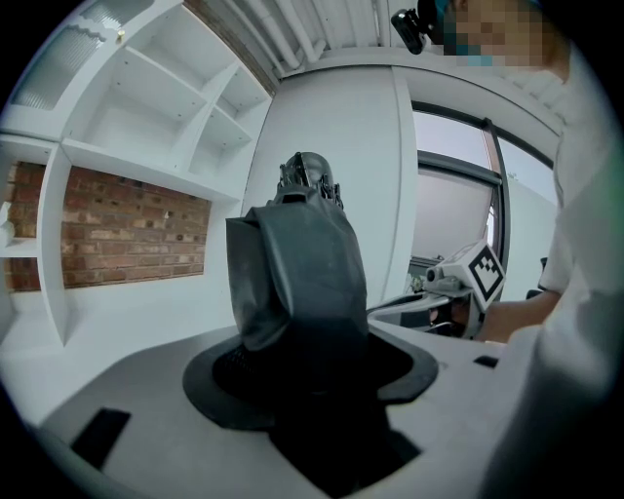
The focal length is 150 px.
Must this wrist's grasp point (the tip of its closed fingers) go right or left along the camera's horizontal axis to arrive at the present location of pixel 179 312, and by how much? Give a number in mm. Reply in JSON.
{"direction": "left", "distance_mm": 536}

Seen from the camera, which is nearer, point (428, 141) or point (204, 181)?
point (204, 181)

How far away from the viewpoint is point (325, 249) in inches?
2.84

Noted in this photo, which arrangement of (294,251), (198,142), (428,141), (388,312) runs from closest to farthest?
1. (294,251)
2. (388,312)
3. (198,142)
4. (428,141)

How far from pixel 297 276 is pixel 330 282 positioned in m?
0.016

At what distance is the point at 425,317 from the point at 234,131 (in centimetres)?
92.1

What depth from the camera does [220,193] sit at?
1.803 ft

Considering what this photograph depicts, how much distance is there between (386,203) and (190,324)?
1070mm

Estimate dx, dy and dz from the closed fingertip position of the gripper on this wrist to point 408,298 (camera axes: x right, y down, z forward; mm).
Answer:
(145, 25, 93)

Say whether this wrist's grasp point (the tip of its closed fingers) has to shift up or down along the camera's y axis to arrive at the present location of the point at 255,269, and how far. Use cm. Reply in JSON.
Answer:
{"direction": "up", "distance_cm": 4.4}

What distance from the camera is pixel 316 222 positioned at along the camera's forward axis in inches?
2.93

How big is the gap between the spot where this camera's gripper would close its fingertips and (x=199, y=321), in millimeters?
597

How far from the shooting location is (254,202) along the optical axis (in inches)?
40.18

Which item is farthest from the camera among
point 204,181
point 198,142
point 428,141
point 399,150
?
point 428,141

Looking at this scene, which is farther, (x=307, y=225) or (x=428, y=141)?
(x=428, y=141)

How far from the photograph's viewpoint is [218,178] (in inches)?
26.85

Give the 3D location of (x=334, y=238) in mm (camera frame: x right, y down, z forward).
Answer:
(12, -6, 75)

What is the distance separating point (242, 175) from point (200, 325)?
67.1cm

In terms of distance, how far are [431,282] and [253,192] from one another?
1151 millimetres

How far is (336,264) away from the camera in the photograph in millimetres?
72

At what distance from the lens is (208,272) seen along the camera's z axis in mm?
723

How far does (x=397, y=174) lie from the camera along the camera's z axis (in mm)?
732

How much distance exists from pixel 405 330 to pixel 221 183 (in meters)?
0.899

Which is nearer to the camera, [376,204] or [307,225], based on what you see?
[307,225]

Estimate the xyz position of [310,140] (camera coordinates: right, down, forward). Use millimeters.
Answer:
(-10, -770, 898)

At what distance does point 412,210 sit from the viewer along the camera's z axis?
2.305 feet

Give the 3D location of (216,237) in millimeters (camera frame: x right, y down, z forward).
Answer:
(-501, -66, 697)
